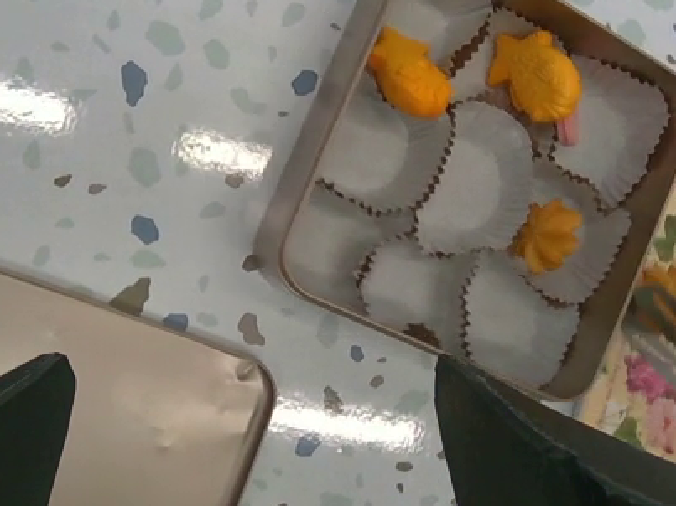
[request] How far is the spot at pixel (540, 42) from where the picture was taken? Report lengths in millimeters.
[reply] 360 millimeters
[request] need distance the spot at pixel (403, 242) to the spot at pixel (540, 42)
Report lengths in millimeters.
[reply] 130 millimeters
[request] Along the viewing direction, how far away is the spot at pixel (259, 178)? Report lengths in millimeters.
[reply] 341 millimeters
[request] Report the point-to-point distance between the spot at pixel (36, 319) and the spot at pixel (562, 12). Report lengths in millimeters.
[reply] 312 millimeters
